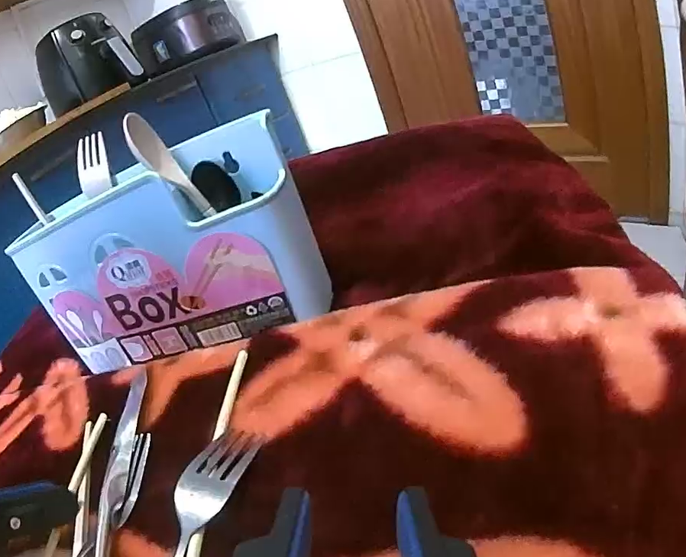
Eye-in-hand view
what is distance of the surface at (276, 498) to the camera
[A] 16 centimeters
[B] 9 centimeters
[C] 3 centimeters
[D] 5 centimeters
A
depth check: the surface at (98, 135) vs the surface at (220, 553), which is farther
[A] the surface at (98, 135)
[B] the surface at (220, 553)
A
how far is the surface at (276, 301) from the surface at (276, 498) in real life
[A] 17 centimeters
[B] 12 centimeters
B
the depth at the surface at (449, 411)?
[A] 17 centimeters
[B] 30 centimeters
A
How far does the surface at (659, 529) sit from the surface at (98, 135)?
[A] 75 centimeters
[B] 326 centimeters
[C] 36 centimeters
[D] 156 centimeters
C
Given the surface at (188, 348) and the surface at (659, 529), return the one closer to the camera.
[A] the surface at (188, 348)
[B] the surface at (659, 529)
B
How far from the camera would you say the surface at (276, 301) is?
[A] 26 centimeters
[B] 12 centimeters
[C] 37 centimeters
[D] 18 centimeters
A
